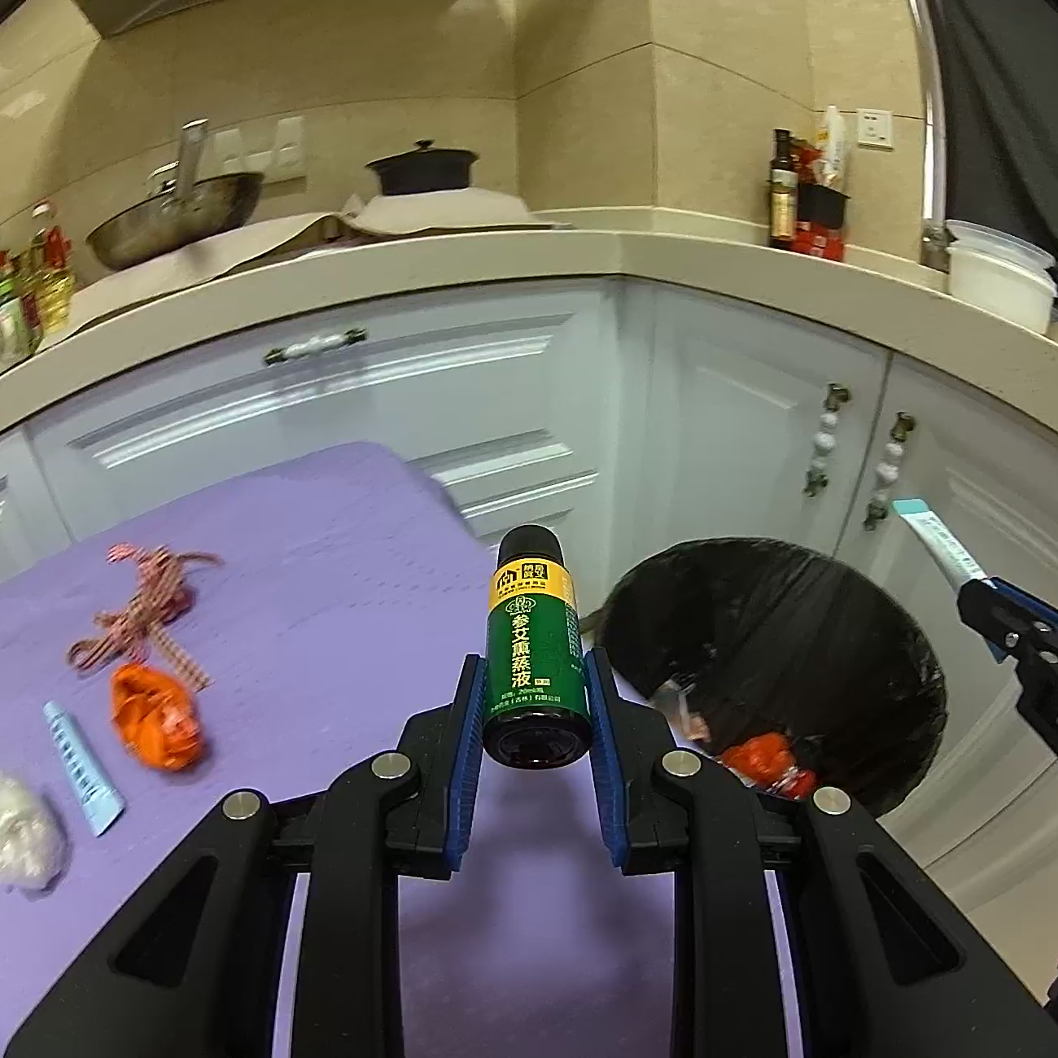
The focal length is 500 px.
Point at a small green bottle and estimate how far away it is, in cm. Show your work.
Location: (534, 644)
Endpoints: (486, 647), (580, 647)
Span in pixels = 580 - 486 = 94 px
Real span: about 2.2 cm
Depth = focal length * real span / span in pixels = 500 * 2.2 / 94 = 11.7 cm
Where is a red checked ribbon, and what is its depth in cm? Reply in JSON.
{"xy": [142, 607], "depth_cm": 22.2}
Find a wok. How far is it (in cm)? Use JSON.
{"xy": [178, 216], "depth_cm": 43.6}
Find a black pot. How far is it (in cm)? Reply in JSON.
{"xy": [422, 168], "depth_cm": 61.6}
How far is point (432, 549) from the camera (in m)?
0.295
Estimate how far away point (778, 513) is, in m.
0.520
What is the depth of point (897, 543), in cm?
38.7
